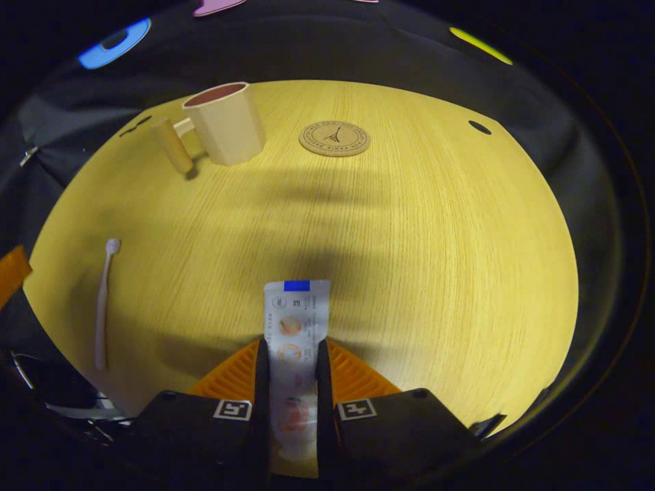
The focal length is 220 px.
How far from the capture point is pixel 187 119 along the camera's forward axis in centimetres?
16.8

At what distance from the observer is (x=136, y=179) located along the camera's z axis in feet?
0.767

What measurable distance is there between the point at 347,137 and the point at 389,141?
5.9 cm

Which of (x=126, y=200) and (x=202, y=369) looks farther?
(x=126, y=200)

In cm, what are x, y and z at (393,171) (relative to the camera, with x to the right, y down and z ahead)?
(8.0, -9.8, 23.8)

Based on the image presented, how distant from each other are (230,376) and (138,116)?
872 mm

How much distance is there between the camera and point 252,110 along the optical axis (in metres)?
0.192

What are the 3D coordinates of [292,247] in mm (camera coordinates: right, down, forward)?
(-30, 2, 187)

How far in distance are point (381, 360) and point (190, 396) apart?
0.135 meters

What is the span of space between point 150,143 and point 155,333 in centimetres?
41.0

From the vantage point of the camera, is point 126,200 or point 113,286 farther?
point 126,200

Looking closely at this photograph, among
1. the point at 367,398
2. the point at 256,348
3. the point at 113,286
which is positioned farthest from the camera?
the point at 113,286

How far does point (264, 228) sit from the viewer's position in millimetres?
195

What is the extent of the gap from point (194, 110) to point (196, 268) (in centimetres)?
18.4

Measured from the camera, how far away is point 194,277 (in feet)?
0.555

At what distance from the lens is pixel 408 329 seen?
156 millimetres

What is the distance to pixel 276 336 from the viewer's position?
5.02 inches

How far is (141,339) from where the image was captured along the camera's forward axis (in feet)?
0.440

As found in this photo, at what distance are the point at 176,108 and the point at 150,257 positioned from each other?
0.518 m

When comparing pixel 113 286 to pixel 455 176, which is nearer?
pixel 113 286

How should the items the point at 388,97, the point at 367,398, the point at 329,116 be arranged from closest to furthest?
1. the point at 367,398
2. the point at 329,116
3. the point at 388,97

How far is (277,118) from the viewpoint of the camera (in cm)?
29.6

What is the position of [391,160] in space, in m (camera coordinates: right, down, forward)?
(0.084, -0.119, 0.248)
